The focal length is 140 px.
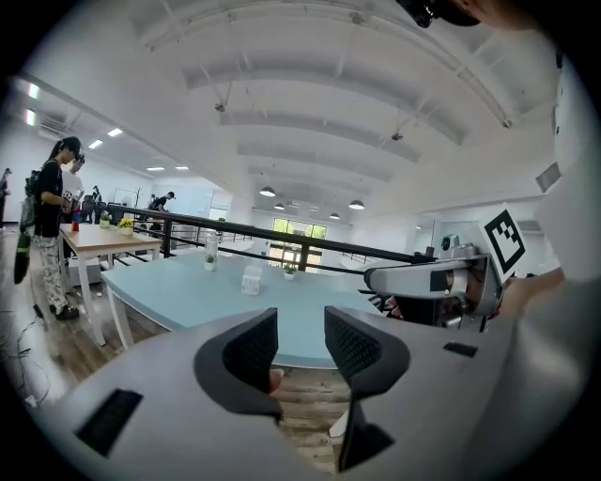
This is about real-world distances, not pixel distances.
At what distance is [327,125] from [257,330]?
414.8cm

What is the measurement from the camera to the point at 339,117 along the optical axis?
2633mm

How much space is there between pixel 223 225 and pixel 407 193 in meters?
5.175

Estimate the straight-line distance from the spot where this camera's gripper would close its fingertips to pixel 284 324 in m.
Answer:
0.366

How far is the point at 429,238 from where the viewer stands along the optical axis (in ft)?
12.693

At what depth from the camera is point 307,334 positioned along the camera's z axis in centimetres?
37.3

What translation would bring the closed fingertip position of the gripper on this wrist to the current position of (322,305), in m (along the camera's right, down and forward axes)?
(0.081, 0.226, 0.466)

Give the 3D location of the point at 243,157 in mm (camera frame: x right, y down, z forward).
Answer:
(-2086, -2999, 4467)

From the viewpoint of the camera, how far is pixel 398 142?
284.2cm

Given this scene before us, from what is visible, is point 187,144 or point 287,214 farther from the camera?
point 287,214

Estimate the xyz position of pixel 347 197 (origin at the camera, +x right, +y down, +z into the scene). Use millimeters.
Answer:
(2095, -1964, 6157)

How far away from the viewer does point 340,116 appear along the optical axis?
2.600m

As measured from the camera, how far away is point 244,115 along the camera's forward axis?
273.4 centimetres

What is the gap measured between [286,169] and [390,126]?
364.3 centimetres

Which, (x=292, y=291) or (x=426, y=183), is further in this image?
(x=426, y=183)

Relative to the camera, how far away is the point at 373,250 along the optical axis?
121.6 cm

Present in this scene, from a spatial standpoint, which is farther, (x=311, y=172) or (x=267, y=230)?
(x=311, y=172)

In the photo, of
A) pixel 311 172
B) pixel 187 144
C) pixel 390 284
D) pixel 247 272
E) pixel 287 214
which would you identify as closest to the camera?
pixel 390 284

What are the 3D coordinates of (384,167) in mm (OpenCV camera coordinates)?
(2684, -2381, 3946)

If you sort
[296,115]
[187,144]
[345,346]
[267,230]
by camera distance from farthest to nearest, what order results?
[296,115] > [187,144] > [267,230] > [345,346]

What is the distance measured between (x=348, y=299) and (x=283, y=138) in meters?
4.420

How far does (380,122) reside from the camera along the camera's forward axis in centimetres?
243.0

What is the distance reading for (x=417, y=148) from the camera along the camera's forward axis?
2.800 m

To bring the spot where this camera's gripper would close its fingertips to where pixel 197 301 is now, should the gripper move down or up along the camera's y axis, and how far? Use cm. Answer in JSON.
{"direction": "down", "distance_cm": 15.4}

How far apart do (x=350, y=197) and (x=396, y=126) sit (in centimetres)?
377.4

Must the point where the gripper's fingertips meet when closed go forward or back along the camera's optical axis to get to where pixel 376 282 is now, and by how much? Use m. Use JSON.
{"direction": "forward", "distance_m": 0.021}

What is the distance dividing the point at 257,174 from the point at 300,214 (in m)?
2.822
